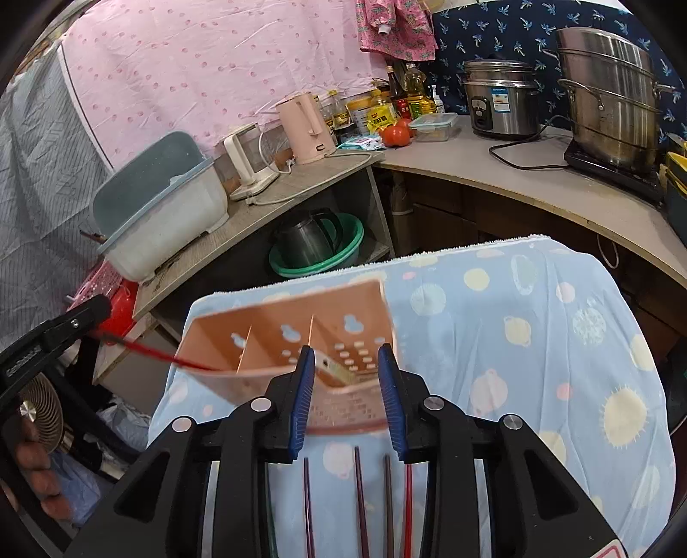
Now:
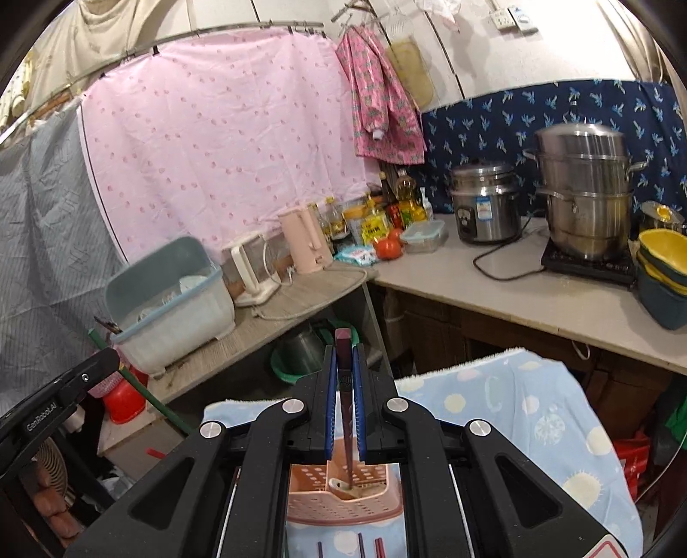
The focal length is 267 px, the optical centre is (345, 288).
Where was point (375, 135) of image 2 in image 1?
[381, 30]
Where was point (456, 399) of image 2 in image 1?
[478, 275]
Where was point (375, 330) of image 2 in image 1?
[381, 221]
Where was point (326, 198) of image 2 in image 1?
[328, 91]
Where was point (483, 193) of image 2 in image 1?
[499, 84]
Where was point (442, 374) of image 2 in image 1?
[458, 251]
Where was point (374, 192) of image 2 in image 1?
[380, 87]
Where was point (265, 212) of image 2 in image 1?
[262, 105]
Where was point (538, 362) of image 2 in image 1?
[569, 250]
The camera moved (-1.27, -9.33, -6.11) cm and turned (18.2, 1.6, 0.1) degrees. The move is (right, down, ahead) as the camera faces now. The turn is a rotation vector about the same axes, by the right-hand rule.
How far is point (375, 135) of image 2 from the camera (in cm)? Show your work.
Match in image 1: (381, 30)
Lens distortion: too large to triangulate
Depth ≈ 97.8 cm
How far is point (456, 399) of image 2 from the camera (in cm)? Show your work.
Match in image 1: (478, 275)
Lens distortion: too large to triangulate
Depth ≈ 37.2 cm
